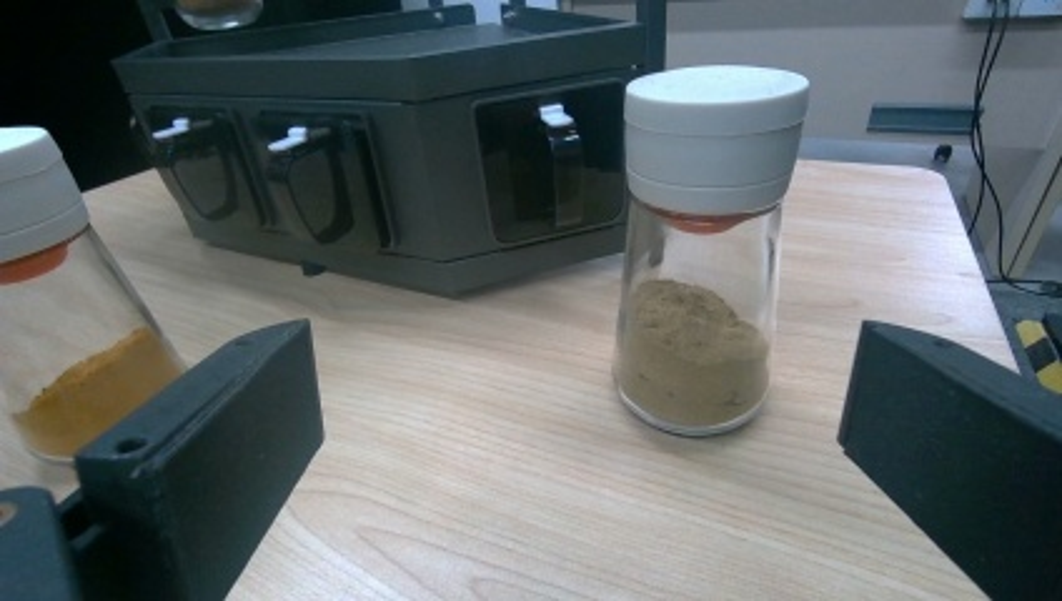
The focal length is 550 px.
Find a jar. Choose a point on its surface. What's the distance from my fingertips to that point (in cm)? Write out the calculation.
Where the fingertips would meet: pixel (574, 333), depth ≈ 11.2 cm
Jar: pixel (712, 118), depth ≈ 19.3 cm
Ahead = object depth - fingertip depth = 19.3 - 11.2 = 8.1 cm
Right of the fingertips ≈ 5.6 cm
Down from the fingertips ≈ -7.1 cm
Distance = sqrt(ahead^2 + right^2 + down^2) = sqrt(8.1^2 + 5.6^2 + (-7.1)^2) = 12.1 cm
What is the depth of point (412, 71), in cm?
30.8
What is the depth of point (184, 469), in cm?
6.1
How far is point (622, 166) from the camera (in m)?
0.371
